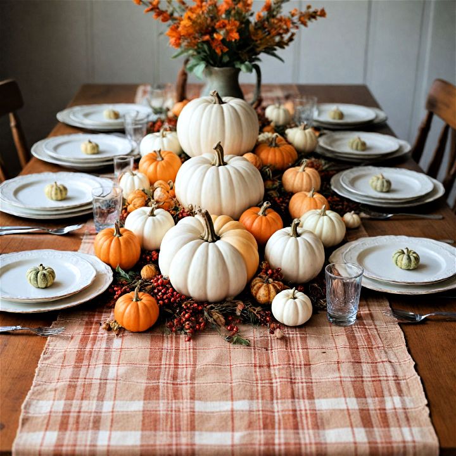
The distance from the camera to the plaid table runner is 1.39 metres.
From the lens, the clear drinking glass near (x=342, y=292) is about 1.54 metres away.
The orange pumpkin near (x=118, y=247) and the plaid table runner near (x=225, y=389) are 0.39 metres apart.
